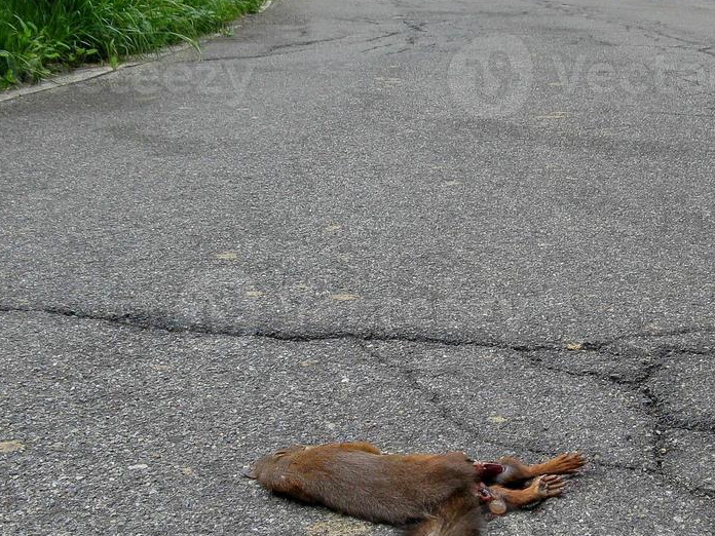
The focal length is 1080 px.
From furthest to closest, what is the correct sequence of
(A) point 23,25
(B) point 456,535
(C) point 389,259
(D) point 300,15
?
(D) point 300,15
(A) point 23,25
(C) point 389,259
(B) point 456,535

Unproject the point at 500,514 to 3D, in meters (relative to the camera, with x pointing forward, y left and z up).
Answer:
(2.11, -0.28, -0.49)

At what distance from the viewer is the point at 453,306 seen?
316 cm

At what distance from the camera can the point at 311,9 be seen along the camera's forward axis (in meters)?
12.0

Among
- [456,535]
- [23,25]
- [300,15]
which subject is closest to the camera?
[456,535]

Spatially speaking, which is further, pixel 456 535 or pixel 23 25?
pixel 23 25

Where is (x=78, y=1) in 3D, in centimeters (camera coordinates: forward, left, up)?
(755, 182, 175)

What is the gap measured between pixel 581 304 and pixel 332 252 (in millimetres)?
914

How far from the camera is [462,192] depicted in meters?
4.37

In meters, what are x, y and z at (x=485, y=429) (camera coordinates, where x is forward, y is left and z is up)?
(2.44, -0.29, -0.37)

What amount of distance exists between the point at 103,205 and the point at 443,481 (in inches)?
95.6

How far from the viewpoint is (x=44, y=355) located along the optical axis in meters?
2.87

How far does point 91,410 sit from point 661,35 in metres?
8.21

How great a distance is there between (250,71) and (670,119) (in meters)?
2.87

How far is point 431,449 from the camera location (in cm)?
236

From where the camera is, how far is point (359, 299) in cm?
323

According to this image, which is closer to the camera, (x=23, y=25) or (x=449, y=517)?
(x=449, y=517)

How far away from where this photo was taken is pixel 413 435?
2.42 metres

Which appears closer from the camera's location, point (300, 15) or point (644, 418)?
point (644, 418)

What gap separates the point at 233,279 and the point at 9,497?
130cm

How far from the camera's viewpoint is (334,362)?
2810 millimetres

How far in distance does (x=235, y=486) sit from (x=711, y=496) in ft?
3.20

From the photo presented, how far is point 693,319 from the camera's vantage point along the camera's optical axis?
9.93ft
